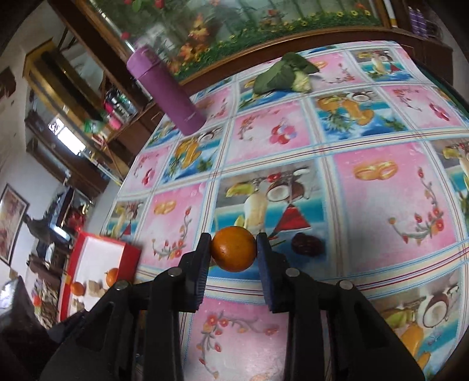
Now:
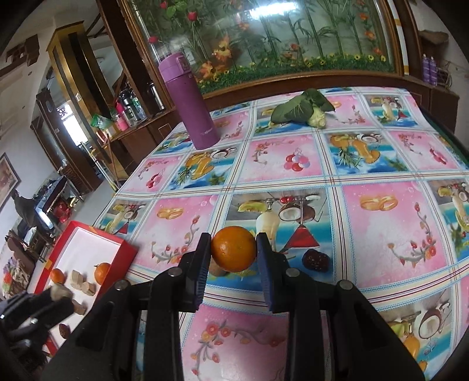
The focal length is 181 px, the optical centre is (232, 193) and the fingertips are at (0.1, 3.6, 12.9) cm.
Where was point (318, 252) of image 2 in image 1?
[310, 233]
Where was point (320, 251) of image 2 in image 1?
[311, 233]
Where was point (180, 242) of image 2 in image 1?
[176, 236]
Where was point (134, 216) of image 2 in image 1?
[134, 216]
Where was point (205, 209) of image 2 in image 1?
[196, 198]
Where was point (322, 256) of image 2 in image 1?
[314, 237]
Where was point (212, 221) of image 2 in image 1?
[203, 210]
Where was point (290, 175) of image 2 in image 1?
[276, 149]
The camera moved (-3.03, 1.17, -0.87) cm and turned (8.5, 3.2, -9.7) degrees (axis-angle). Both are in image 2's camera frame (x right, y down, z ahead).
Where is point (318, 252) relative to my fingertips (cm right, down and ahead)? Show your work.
Same point in image 1: (310, 233)
Lens distortion: too large to triangulate
Estimated depth ~ 13.9 cm
Right of the camera ~ 7.5 cm
Down from the camera ~ 5.1 cm
Offset = (right, down, depth) - fingertips = (7.5, 5.1, 13.9) - (0.1, 3.6, 12.9) = (7.4, 1.5, 1.0) cm
Would the fingertips close on that exact spot? no
